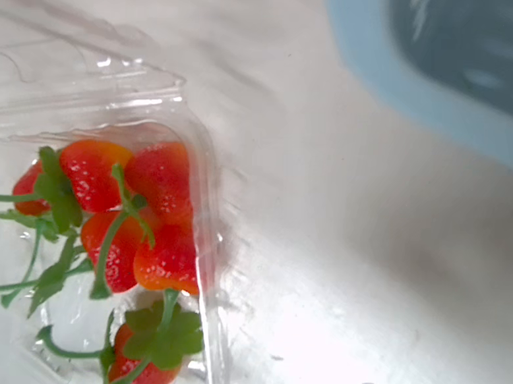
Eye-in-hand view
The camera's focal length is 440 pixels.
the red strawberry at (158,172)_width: 21 mm.
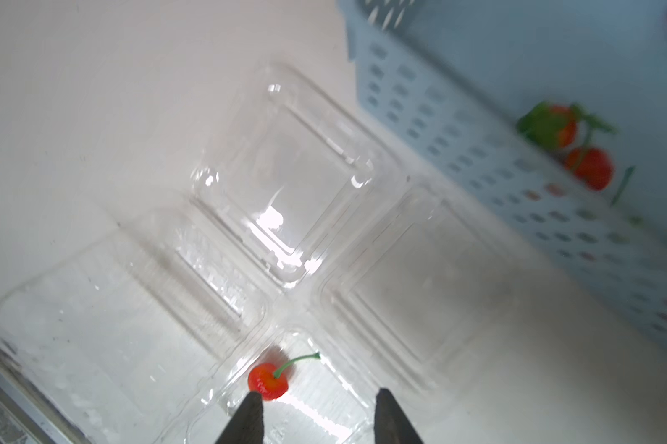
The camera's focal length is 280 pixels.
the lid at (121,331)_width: 172 mm.
